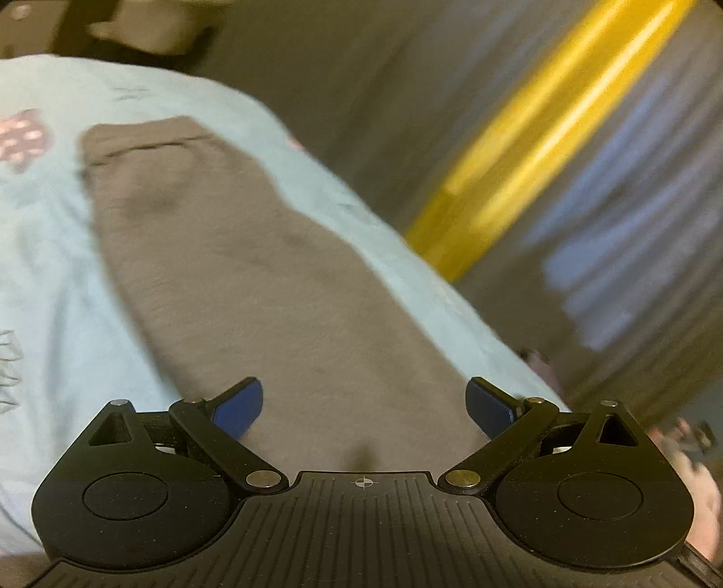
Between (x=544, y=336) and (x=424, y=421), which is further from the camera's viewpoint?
(x=544, y=336)

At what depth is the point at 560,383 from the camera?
1.278m

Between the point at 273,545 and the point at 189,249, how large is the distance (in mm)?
235

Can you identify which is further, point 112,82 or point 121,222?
point 112,82

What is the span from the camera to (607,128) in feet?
2.706

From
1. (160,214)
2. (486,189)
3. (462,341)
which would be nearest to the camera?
(160,214)

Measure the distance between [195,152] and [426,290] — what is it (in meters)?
0.349

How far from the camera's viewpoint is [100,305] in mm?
165

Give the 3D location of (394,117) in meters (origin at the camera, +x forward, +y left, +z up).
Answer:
(1.004, -0.109, 0.605)

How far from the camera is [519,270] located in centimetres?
112.1

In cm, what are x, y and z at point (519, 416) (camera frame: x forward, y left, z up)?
(9.3, -4.9, -3.6)

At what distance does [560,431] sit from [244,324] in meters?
0.210

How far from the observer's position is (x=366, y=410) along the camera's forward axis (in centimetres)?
25.3

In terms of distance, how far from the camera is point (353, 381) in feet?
0.868

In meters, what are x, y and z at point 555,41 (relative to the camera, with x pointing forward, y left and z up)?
(0.757, -0.665, 0.891)

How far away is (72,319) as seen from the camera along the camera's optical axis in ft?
0.475

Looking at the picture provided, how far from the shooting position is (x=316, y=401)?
0.231 metres

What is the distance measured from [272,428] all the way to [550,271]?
3.978 ft

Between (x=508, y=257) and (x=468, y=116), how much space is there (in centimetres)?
50.5

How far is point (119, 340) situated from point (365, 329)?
0.209 metres

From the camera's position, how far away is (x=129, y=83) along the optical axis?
1.101 feet

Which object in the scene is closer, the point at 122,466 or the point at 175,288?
the point at 122,466

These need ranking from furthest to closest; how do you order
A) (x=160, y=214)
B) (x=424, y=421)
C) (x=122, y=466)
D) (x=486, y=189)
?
(x=486, y=189) > (x=424, y=421) > (x=160, y=214) > (x=122, y=466)
